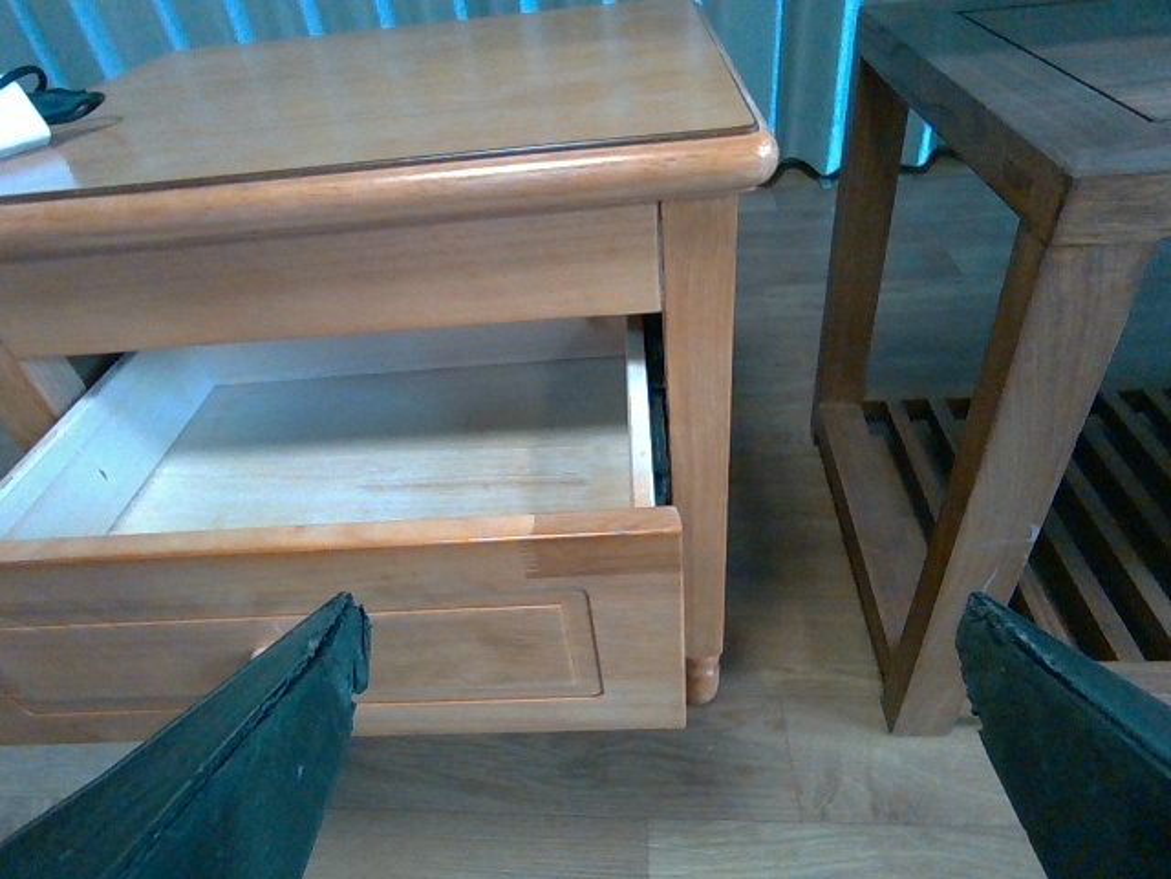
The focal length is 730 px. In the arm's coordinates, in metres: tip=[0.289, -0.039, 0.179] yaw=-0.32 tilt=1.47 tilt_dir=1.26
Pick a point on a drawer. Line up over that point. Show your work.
Drawer: at (452, 477)
Where the gripper would land: below the image
Error right in the image ≈ -0.117 m
Error up in the image ≈ 0.303 m
Image right, in the arm's axes = (cos(yaw), sin(yaw)) = (cos(-0.32), sin(-0.32)) = (0.949, -0.315)
Image up, in the arm's axes = (-sin(yaw), cos(yaw)) = (0.315, 0.949)
Move = error right × image right + error up × image up = -0.117 × (0.949, -0.315) + 0.303 × (0.315, 0.949) = (-0.016, 0.324) m
Target = tip + move = (0.289, -0.039) + (-0.016, 0.324) = (0.273, 0.285) m
Distance to move = √((-0.016)² + 0.324²) = 0.324 m
Lined up to begin with (within 0.02 m)? 0.324 ≥ 0.02, so no
